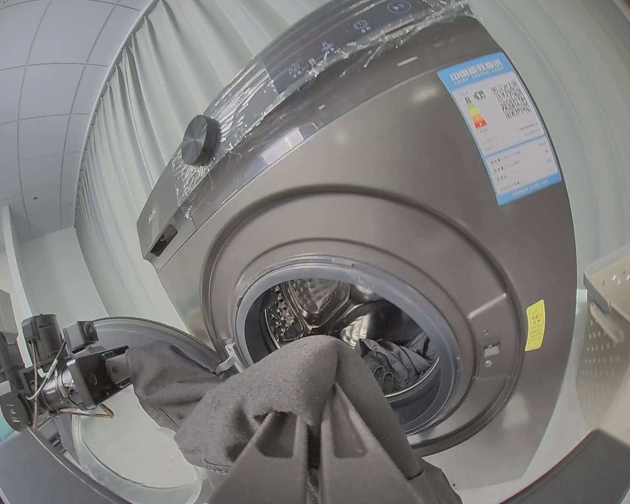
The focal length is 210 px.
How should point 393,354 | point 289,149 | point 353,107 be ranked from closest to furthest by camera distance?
point 353,107 → point 289,149 → point 393,354

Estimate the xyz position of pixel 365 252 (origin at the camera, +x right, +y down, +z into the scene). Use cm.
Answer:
(4.7, 0.1, 18.8)

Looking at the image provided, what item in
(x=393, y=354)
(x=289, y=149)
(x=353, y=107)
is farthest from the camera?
(x=393, y=354)

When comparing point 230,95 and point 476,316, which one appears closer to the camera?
point 476,316

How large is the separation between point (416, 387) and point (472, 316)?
19.8cm

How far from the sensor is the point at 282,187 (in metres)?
0.191

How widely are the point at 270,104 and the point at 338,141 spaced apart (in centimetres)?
7.3

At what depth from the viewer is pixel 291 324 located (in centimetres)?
57.5

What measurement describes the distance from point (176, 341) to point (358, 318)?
1.442 ft

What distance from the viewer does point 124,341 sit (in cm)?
23.7

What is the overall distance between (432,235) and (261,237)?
6.77 inches

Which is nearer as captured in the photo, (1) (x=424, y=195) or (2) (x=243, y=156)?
(1) (x=424, y=195)

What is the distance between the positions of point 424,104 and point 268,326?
1.261 ft

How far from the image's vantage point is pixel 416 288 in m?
0.176

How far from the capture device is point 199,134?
0.643ft

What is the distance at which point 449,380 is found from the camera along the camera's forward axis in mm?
180

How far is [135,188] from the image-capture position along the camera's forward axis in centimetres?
112.7

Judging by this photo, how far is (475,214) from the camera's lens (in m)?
0.135

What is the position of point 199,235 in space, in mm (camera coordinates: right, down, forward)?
(-156, -24, 256)

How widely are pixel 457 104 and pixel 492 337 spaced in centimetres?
20.6

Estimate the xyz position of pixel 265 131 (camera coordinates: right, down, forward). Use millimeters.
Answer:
(-45, -112, 175)

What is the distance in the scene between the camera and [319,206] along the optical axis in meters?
0.188
